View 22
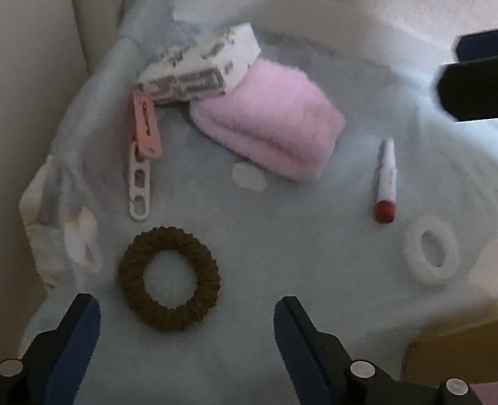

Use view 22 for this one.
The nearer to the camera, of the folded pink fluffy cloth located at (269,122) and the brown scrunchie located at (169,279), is the brown scrunchie.
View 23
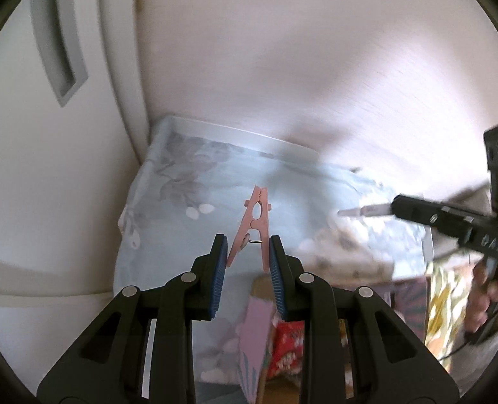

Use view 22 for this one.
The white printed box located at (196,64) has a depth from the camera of 19.2 cm.
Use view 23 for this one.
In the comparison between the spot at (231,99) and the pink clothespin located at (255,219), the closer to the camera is the pink clothespin located at (255,219).
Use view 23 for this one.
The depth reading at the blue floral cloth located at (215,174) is 31.3 cm.
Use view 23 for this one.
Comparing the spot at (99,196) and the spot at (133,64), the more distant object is the spot at (99,196).
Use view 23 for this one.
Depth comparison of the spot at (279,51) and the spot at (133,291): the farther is the spot at (279,51).
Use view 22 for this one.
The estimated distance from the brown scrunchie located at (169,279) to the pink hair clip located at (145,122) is 9.4 cm.
